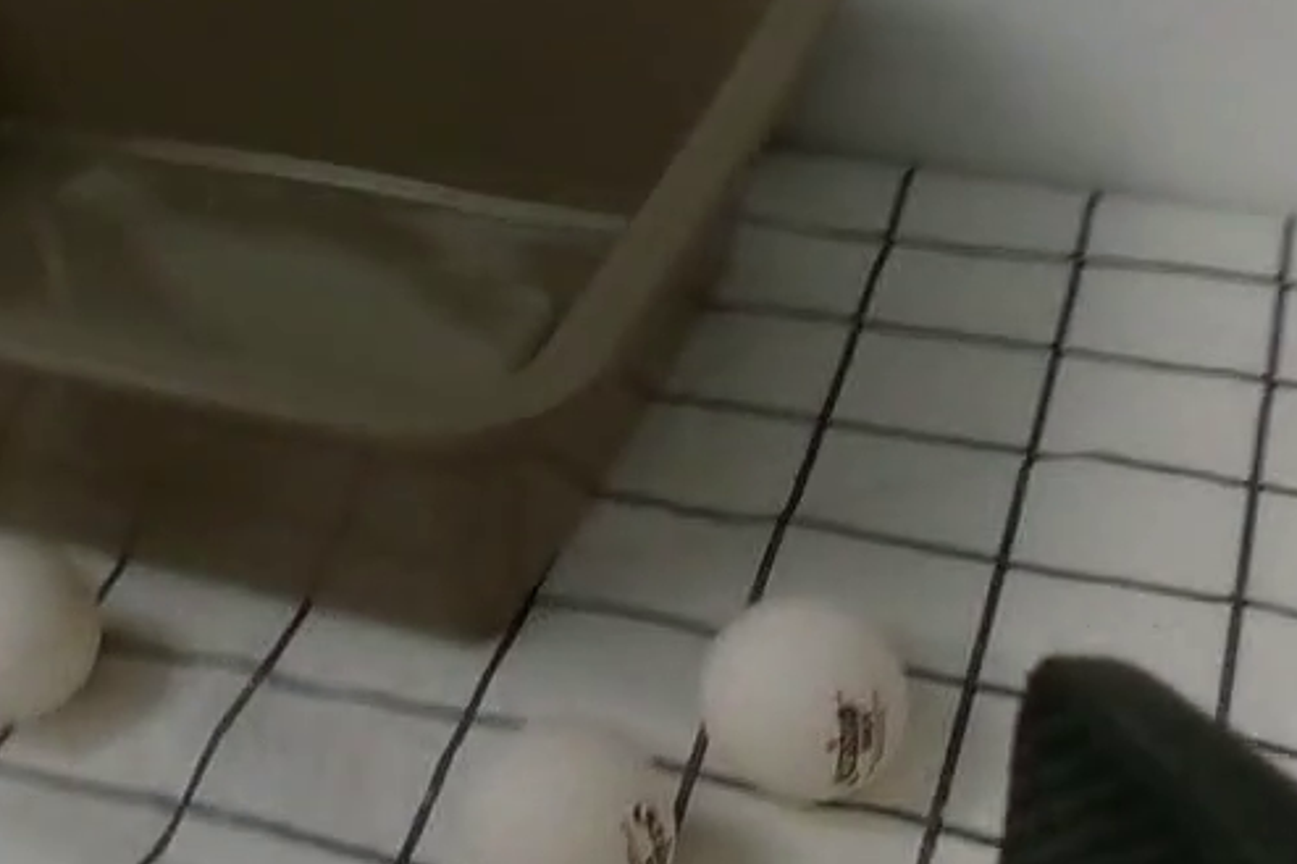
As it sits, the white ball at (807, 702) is 30 millimeters tall.
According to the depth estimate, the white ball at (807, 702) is 467 millimeters from the camera.
